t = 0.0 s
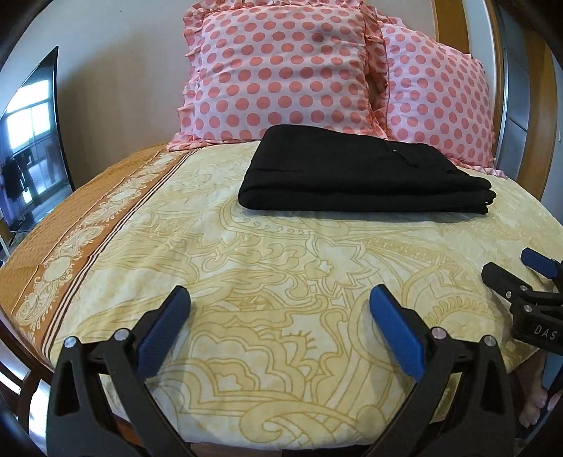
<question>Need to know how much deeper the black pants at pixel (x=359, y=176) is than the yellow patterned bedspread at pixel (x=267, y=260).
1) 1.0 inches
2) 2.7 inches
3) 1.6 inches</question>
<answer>3) 1.6 inches</answer>
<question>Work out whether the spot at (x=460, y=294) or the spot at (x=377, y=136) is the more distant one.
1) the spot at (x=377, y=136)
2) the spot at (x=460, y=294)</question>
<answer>1) the spot at (x=377, y=136)</answer>
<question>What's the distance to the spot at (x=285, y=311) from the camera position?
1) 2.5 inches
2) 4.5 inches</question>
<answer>2) 4.5 inches</answer>
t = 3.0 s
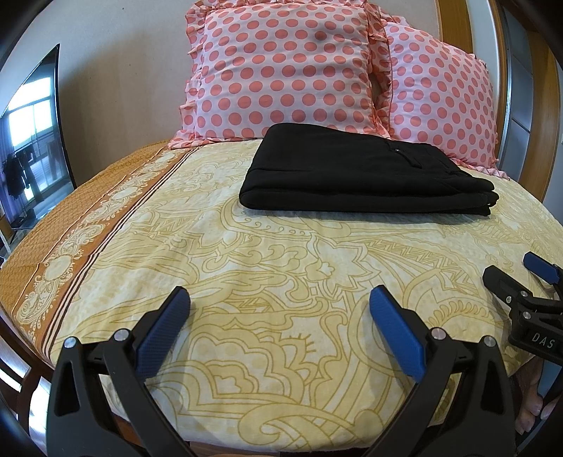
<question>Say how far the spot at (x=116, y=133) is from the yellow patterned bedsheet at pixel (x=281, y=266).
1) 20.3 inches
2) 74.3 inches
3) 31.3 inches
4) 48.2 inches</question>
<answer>3) 31.3 inches</answer>
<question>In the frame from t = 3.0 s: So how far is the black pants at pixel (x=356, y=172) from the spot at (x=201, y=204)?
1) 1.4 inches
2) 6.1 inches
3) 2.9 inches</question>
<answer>2) 6.1 inches</answer>
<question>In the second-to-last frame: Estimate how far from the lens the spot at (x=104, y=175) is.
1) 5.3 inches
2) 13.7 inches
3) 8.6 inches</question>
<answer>2) 13.7 inches</answer>
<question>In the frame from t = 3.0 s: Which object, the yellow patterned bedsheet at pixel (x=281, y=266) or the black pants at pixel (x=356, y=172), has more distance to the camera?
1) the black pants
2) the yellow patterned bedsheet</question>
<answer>1) the black pants</answer>
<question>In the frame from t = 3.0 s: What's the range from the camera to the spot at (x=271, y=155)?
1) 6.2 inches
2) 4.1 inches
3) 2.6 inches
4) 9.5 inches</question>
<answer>4) 9.5 inches</answer>
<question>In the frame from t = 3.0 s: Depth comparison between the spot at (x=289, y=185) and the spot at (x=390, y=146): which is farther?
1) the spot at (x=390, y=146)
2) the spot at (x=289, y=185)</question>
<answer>1) the spot at (x=390, y=146)</answer>
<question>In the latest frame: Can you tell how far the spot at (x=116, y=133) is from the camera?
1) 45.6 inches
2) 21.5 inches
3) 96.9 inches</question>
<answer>2) 21.5 inches</answer>
